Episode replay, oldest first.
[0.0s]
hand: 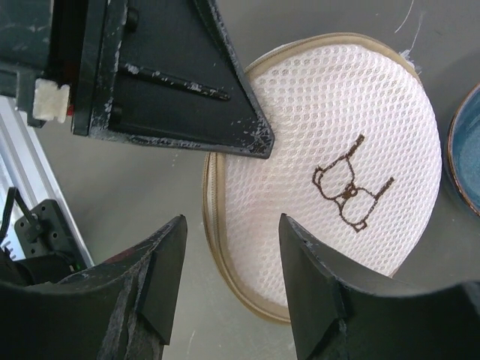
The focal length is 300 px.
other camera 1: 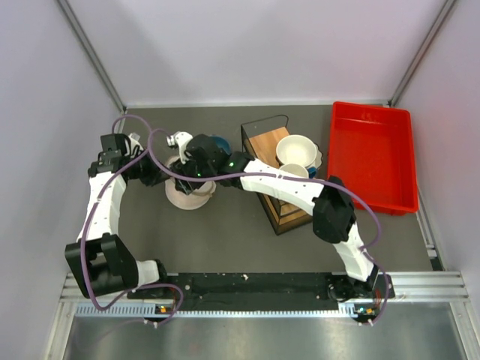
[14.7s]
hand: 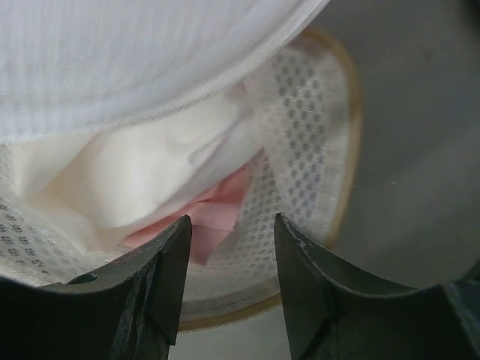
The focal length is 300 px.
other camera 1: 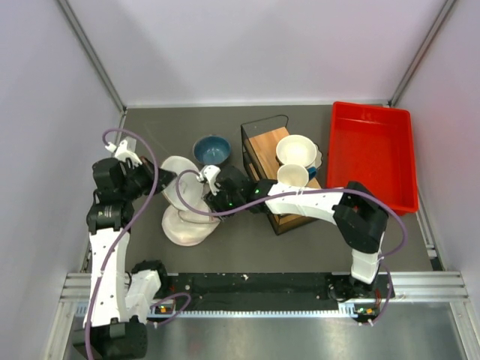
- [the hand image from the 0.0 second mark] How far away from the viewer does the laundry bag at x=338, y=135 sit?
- around 15 cm
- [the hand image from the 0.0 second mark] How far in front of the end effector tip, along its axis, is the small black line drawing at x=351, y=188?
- around 2 cm
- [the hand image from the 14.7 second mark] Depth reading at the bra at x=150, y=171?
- around 19 cm
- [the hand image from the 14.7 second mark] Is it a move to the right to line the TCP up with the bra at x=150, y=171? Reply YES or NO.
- NO
